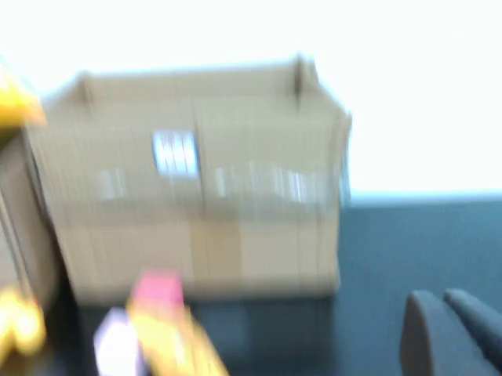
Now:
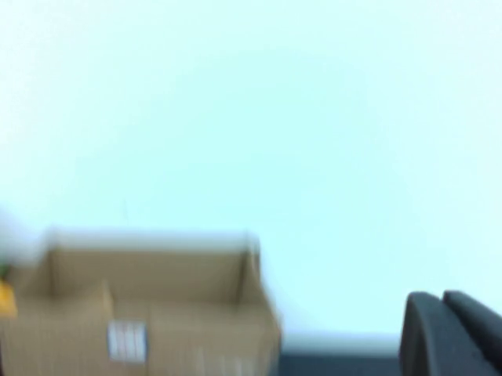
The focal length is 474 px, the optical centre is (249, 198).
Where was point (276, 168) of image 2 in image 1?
out of view
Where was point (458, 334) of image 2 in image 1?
on the gripper
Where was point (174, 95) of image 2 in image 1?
out of view
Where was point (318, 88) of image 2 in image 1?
out of view
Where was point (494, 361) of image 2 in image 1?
on the gripper
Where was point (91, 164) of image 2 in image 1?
out of view
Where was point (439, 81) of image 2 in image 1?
out of view
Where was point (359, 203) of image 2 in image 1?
out of view
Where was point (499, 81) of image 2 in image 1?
out of view
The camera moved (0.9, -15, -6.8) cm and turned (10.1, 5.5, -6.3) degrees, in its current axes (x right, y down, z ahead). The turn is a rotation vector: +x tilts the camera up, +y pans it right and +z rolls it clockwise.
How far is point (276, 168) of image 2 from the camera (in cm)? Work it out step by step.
Match in image 1: out of view, so can't triangulate
Depth by eye ≈ 63.8 cm
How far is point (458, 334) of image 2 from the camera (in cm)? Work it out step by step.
Match in image 1: it moves with the camera, so can't triangulate
Depth by eye ≈ 9.4 cm
